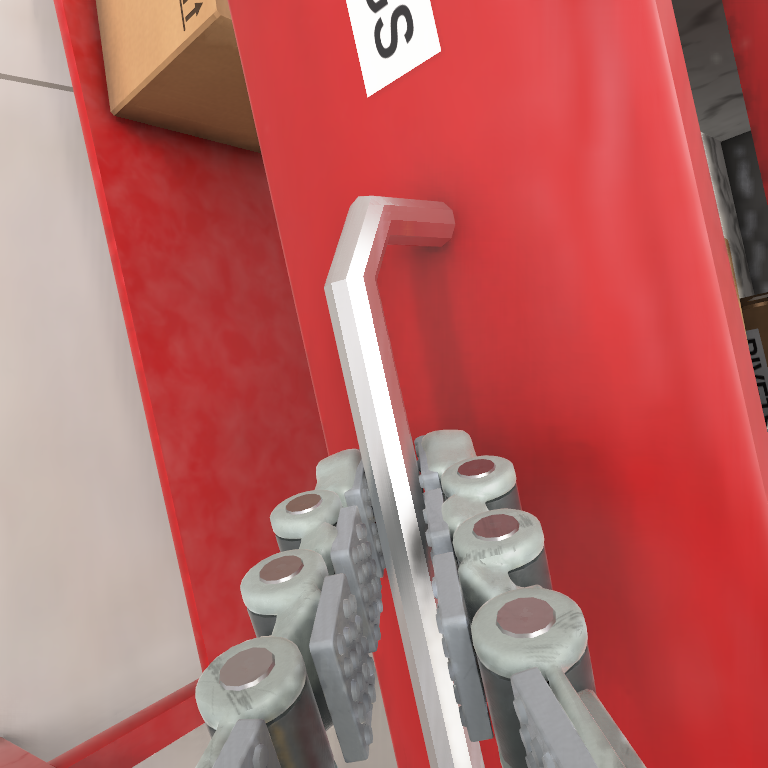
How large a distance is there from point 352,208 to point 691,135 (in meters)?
0.07

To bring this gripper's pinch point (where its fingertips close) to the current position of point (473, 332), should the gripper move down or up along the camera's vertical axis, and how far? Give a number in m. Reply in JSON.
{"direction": "up", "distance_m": 0.043}

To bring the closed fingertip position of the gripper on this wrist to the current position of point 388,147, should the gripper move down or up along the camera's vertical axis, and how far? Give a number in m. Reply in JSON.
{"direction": "up", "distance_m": 0.095}

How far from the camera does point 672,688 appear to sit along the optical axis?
0.498 ft

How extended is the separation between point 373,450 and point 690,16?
35.2 cm

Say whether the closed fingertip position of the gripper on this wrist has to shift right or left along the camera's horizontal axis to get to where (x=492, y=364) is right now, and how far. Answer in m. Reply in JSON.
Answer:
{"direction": "right", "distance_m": 0.024}

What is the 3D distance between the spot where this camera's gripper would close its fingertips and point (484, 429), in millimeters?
40

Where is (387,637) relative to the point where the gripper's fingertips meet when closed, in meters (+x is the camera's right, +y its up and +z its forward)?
(-0.003, -0.051, 0.064)

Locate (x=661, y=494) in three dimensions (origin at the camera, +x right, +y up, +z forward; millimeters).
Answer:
(62, -25, 147)

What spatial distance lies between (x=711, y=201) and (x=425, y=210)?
0.06 m

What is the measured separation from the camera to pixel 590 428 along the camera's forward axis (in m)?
0.16

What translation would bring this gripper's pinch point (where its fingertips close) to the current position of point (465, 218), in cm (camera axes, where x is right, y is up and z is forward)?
(1.7, 7.2, 2.3)

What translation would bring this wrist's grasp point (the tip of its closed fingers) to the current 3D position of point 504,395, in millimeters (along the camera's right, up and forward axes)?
(27, 27, 23)

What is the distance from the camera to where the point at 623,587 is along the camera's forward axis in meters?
0.16

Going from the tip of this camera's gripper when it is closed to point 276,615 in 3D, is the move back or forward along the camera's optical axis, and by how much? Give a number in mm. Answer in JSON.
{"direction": "back", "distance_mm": 39}

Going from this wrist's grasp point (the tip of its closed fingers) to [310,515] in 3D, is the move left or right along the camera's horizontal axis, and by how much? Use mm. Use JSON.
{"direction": "left", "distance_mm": 19}

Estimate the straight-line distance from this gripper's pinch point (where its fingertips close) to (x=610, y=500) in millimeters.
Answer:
50

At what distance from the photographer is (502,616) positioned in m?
0.09

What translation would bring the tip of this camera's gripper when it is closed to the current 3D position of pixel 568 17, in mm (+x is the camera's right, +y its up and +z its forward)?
(36, 110, -1)

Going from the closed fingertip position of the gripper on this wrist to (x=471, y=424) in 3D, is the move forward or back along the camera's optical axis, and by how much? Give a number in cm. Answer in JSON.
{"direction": "forward", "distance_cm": 3.1}
